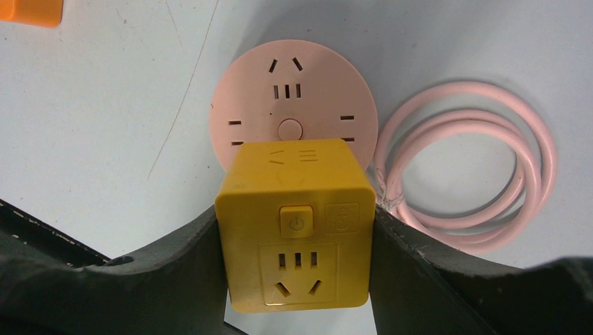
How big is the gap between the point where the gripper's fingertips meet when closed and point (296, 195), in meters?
0.043

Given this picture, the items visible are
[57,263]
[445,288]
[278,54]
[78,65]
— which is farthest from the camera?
[57,263]

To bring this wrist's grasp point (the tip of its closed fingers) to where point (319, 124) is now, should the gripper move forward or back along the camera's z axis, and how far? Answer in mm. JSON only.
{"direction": "forward", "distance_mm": 24}

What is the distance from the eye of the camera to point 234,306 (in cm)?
12.0

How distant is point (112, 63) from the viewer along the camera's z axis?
0.207 meters

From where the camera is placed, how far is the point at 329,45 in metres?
0.185

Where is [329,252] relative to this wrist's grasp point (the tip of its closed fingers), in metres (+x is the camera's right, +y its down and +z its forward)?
(0.012, 0.014, -0.036)

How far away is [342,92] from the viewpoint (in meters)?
0.166

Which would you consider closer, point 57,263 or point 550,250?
point 550,250

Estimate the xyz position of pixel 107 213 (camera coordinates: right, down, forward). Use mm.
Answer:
(-162, 38, 252)

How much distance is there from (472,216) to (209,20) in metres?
0.218

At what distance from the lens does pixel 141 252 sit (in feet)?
0.271

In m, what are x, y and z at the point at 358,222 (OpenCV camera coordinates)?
(0.022, 0.020, 0.111)

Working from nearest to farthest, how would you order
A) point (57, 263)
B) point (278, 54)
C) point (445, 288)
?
1. point (445, 288)
2. point (278, 54)
3. point (57, 263)

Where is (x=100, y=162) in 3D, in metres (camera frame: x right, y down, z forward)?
(-0.157, -0.005, 0.235)

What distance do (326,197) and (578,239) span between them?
0.210 meters

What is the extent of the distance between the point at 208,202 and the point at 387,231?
168mm

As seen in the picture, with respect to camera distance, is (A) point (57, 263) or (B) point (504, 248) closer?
(B) point (504, 248)

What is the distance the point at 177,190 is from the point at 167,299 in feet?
0.584

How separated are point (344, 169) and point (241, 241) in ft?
0.160

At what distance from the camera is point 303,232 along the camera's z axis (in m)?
0.109

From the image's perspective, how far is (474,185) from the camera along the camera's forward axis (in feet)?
0.662

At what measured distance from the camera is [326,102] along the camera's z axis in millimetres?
168

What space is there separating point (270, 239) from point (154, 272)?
0.168 ft

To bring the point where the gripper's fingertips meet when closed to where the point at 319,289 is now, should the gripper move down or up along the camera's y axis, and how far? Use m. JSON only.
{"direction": "down", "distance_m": 0.030}

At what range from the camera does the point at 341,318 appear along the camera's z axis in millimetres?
255

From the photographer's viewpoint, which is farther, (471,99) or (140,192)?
(140,192)
